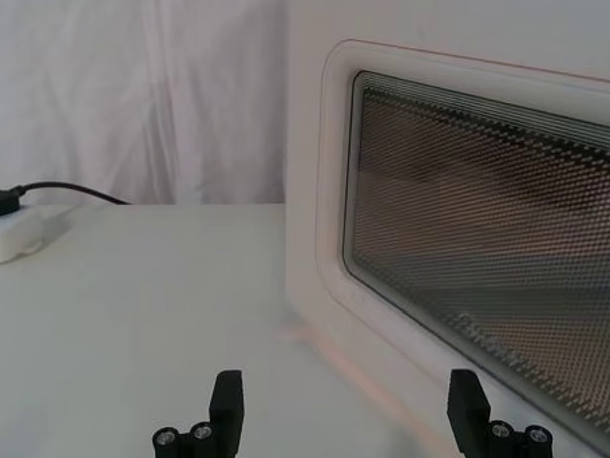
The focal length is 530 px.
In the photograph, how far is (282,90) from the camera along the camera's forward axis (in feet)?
2.12

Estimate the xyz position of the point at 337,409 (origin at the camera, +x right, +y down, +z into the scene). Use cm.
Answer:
(2.0, 10.8, 32.3)

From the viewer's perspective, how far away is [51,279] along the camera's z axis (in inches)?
18.10

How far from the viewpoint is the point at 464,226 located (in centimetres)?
23.8

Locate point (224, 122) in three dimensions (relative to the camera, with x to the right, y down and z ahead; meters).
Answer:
(-0.100, -0.132, 0.654)

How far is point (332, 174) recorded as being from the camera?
0.33 m

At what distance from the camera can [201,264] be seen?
0.49 meters

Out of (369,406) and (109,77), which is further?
(109,77)

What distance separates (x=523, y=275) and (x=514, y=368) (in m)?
0.04

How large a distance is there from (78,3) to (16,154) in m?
0.20

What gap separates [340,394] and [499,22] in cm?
23.6

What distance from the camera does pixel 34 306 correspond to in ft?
1.38

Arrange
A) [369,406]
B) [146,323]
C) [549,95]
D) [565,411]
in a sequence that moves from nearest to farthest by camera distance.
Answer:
[549,95] → [565,411] → [369,406] → [146,323]

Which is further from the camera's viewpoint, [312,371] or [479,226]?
[312,371]

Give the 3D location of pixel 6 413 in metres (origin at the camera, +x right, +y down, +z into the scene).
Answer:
(-0.174, 0.107, 0.316)

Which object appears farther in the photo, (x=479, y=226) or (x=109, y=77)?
(x=109, y=77)

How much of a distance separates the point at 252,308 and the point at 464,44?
10.96 inches

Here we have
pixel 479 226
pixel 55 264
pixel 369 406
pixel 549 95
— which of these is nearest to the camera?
pixel 549 95

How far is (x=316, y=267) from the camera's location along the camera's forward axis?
0.36 meters

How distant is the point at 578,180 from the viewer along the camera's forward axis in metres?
0.18

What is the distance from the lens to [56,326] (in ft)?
1.30

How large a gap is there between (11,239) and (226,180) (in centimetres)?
26.9

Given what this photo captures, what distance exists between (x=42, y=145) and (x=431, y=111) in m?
0.56
